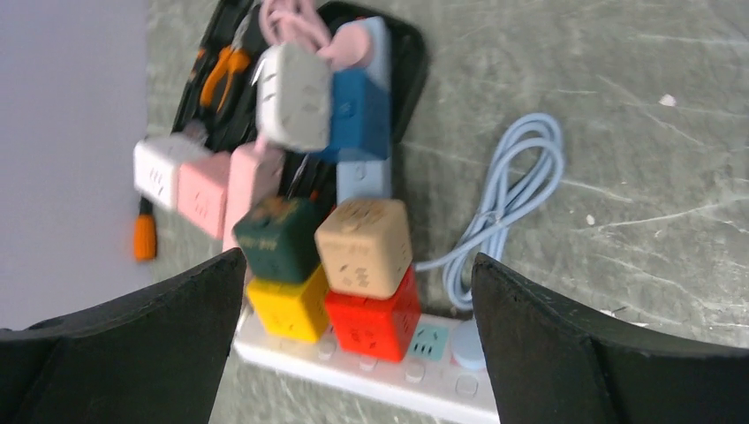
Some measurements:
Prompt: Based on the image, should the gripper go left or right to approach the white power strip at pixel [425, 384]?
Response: right

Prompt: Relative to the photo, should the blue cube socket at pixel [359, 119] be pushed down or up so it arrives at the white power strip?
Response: down

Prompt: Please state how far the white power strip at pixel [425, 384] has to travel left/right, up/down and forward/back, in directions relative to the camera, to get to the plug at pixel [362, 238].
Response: left 0.048 m, up 0.116 m, back 0.024 m

